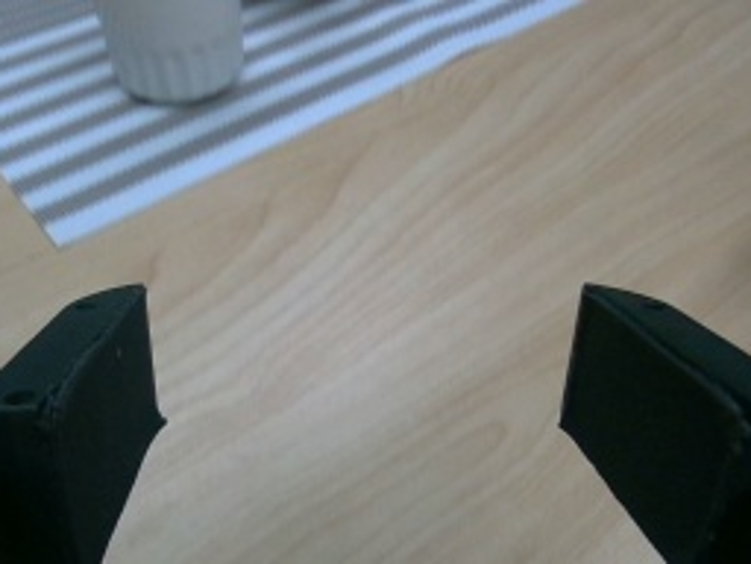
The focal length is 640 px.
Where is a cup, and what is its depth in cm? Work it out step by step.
Position in the image: (174, 36)
Opposite edges: (110, 51), (242, 51)
Apparent size = 242 − 110 = 132 px
True size ≈ 5.9 cm
Distance = focal length × true size / apparent size = 640 × 5.9 / 132 = 28.6 cm
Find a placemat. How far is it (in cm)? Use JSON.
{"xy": [95, 154], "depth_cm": 27.6}
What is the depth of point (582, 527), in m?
0.184
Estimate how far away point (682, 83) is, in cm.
31.8
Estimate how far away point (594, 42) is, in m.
0.338
